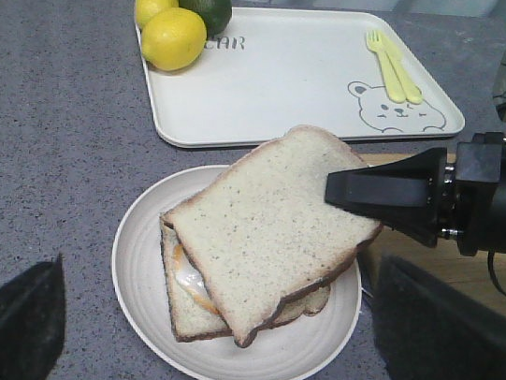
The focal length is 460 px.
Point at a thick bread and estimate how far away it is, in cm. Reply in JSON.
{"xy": [264, 239], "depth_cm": 31.6}
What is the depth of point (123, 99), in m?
0.503
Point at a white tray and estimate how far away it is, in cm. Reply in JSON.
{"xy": [284, 68], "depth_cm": 59.0}
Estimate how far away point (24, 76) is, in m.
0.504
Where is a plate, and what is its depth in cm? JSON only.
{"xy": [286, 354], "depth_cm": 34.0}
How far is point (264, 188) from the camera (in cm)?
32.9
